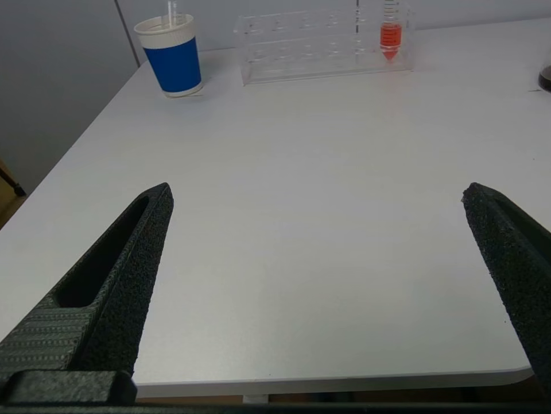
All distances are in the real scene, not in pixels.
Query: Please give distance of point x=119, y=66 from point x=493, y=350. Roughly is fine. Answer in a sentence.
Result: Point x=119, y=66 and point x=493, y=350 are 758 millimetres apart.
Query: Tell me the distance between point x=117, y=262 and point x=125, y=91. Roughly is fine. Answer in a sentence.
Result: Point x=117, y=262 and point x=125, y=91 are 573 millimetres apart.
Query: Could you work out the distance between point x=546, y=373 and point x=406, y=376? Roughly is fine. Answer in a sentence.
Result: Point x=406, y=376 lies at a distance from point x=546, y=373 of about 139 millimetres.
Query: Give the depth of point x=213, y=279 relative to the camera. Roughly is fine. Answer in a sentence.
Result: In camera coordinates, point x=213, y=279 has a depth of 272 millimetres.
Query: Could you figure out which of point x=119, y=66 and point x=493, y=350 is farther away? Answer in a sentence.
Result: Of point x=119, y=66 and point x=493, y=350, the one farther from the camera is point x=119, y=66.
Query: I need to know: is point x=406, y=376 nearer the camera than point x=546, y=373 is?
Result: No
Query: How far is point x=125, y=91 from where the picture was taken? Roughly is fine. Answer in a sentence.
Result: Point x=125, y=91 lies at roughly 589 millimetres from the camera.
